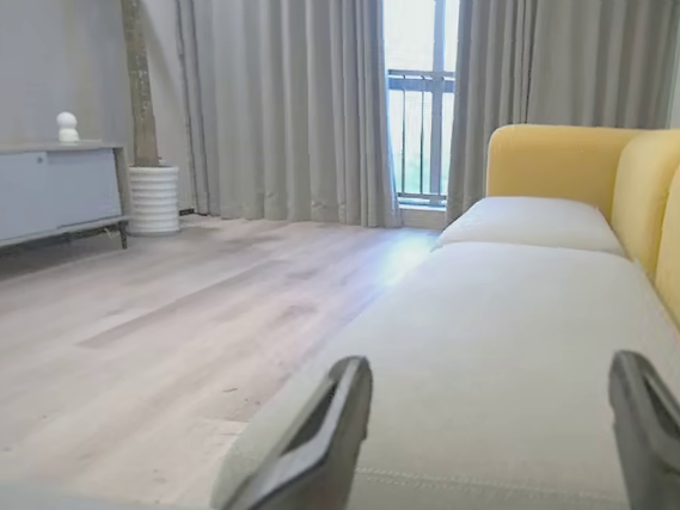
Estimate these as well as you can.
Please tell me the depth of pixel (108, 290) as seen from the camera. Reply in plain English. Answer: Depth: 2.42 metres.
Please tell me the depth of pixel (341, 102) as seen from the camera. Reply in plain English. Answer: Depth: 3.77 metres.
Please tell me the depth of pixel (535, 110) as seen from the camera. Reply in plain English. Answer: Depth: 3.38 metres.
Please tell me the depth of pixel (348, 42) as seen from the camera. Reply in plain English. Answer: Depth: 3.70 metres.
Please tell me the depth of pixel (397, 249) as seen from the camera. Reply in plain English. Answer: Depth: 3.17 metres.
